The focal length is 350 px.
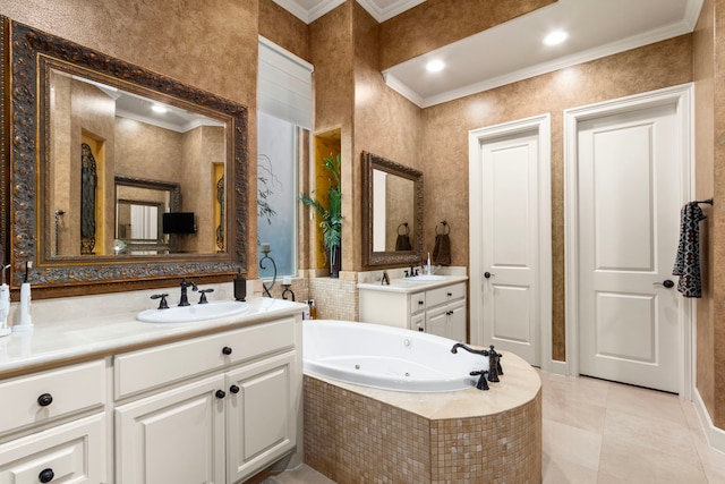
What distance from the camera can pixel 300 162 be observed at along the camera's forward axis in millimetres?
3307

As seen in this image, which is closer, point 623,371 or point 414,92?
point 623,371

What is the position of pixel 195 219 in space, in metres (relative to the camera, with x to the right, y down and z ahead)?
(-0.98, -0.13, 2.03)

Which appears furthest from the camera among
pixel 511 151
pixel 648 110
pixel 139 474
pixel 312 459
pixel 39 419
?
pixel 511 151

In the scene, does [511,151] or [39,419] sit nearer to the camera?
[39,419]

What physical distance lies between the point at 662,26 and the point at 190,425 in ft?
13.3

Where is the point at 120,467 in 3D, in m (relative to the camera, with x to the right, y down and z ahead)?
(-0.86, 0.80, 1.23)

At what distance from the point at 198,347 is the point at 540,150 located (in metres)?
3.22

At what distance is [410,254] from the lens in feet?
12.2

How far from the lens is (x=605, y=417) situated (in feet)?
7.85

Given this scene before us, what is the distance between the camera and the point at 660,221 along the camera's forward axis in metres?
2.78

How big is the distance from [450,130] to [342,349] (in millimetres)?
2573

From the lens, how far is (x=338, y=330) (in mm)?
2783

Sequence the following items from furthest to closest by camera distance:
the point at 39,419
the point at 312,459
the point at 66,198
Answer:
the point at 312,459, the point at 66,198, the point at 39,419

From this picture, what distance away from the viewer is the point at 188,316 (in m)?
1.70

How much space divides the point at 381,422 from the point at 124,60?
2.17 meters

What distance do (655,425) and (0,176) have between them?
3805mm

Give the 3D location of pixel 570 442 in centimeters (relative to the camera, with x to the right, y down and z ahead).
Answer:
(126, 122, 210)

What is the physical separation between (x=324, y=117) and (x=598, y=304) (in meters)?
2.98

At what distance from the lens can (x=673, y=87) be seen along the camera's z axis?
2658mm

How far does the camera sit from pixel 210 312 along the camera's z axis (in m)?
1.91

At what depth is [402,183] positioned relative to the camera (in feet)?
12.0
